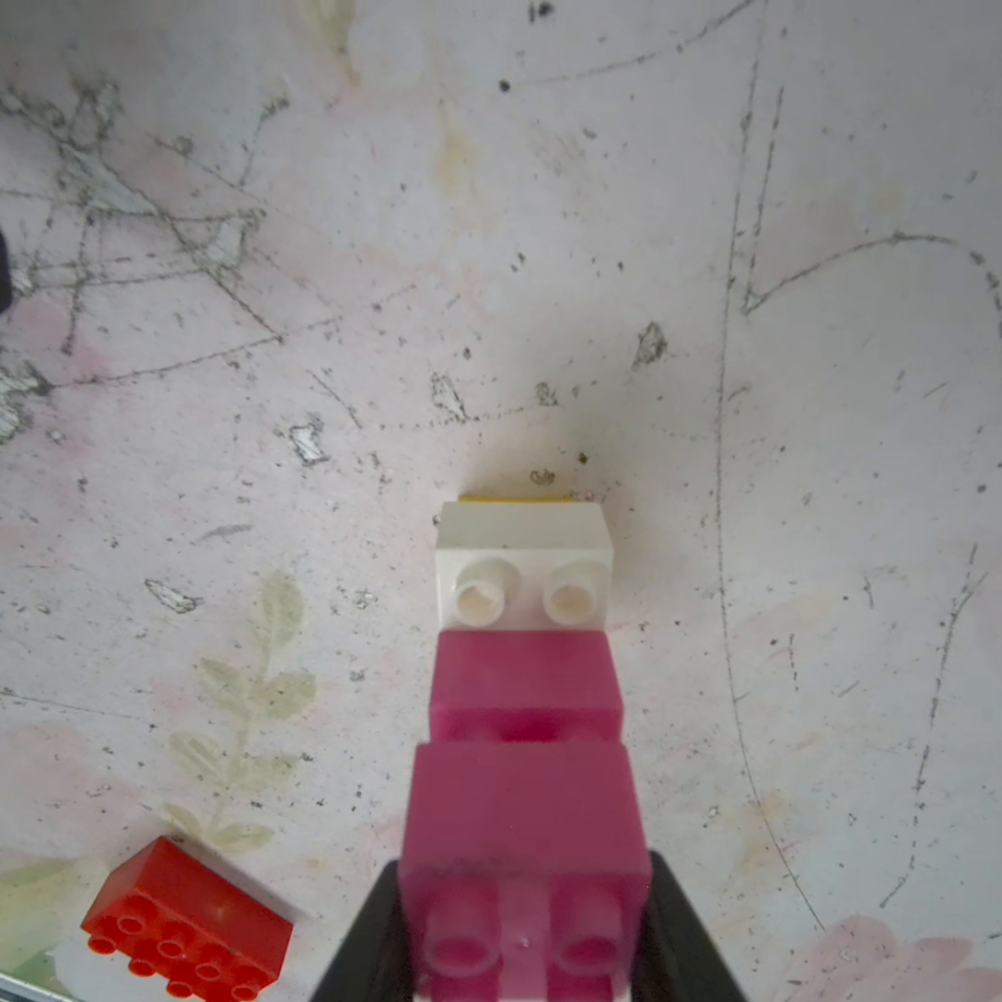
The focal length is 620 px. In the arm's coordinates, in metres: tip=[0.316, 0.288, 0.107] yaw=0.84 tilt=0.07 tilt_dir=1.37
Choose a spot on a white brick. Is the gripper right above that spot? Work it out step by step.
White brick: at (528, 565)
Spot straight below the gripper: (517, 894)
Gap right in the picture ≈ 0.003 m
Gap up in the picture ≈ 0.037 m
Picture right, in the arm's axes = (cos(yaw), sin(yaw)) = (cos(0.84), sin(0.84)) = (0.667, 0.745)
Picture up, in the arm's axes = (-sin(yaw), cos(yaw)) = (-0.745, 0.667)
Move = gap right × picture right + gap up × picture up = 0.003 × (0.667, 0.745) + 0.037 × (-0.745, 0.667) = (-0.026, 0.027) m
Target = tip + move = (0.316, 0.288) + (-0.026, 0.027) = (0.290, 0.315) m
Distance to move = √((-0.026)² + 0.027²) = 0.037 m
Lined up (within 0.02 m)? 0.037 ≥ 0.02, so no
